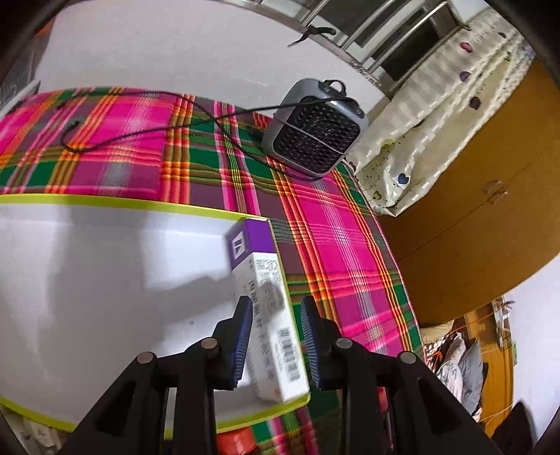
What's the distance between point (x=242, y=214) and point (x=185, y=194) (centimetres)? The real-world distance between point (x=242, y=214) and point (x=185, y=194) is approximately 7.0 centimetres.
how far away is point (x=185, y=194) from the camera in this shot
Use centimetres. Point (x=185, y=194) sits 19.1 centimetres from the camera.
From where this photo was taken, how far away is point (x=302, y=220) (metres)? Point (x=302, y=220) is at a depth of 0.257 metres.
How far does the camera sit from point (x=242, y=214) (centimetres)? The depth of point (x=242, y=214) is 16.9 centimetres.
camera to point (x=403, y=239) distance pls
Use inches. Seen from the camera, point (x=403, y=239) lies at a depth of 37.0 inches.
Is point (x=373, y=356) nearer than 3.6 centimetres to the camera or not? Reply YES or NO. NO
